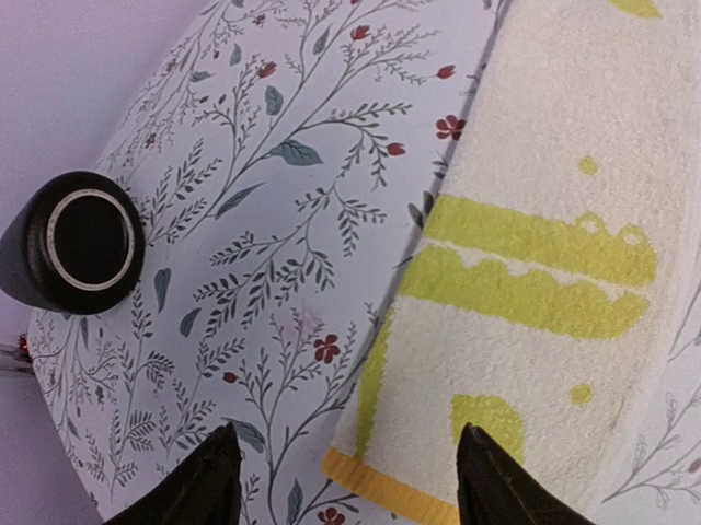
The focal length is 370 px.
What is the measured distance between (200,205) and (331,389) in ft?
0.493

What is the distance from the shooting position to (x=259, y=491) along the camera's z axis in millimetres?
173

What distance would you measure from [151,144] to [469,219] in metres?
0.271

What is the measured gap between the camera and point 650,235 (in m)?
0.129

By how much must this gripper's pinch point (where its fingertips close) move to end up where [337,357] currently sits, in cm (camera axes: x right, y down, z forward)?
(-0.5, -0.4, 8.2)

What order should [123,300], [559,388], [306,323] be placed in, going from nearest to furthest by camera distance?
[559,388] → [306,323] → [123,300]

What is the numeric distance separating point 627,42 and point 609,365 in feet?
0.581

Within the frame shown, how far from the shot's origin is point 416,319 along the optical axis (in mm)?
162

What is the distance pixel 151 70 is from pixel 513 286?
398 mm

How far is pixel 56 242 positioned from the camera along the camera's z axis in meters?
0.181

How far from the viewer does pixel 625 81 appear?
145 millimetres

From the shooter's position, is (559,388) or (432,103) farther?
(432,103)

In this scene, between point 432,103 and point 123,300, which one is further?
point 123,300

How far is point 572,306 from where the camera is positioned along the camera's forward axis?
13.7cm

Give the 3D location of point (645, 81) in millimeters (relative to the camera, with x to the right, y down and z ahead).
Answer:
(159, -94, 140)

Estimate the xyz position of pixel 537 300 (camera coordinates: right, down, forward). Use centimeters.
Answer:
(8.1, 1.8, 14.4)

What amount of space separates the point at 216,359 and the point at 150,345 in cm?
6.5

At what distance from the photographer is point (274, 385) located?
0.607ft

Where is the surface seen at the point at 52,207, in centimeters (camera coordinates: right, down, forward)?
(-18.3, -3.1, 18.0)

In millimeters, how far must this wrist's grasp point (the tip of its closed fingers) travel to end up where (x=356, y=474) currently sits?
78

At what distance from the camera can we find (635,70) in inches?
5.63

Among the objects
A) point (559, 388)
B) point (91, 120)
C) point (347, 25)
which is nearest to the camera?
point (559, 388)

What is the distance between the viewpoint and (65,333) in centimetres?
28.7

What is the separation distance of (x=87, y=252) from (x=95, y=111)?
0.219 m

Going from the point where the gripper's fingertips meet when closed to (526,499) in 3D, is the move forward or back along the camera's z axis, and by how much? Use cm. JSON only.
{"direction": "back", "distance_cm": 3.7}

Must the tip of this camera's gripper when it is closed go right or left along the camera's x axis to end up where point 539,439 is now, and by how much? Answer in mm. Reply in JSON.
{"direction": "right", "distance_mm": 80}

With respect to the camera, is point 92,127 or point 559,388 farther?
point 92,127
